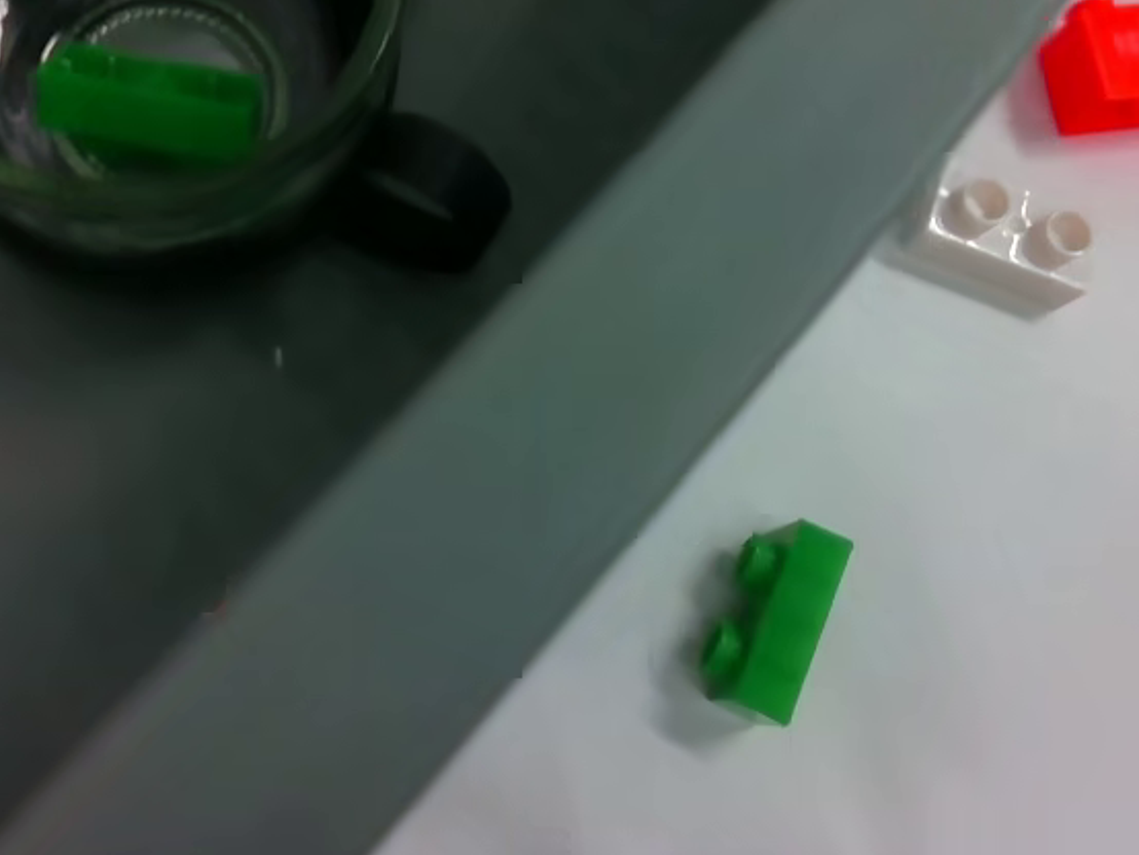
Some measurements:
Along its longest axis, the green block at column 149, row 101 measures three centimetres.
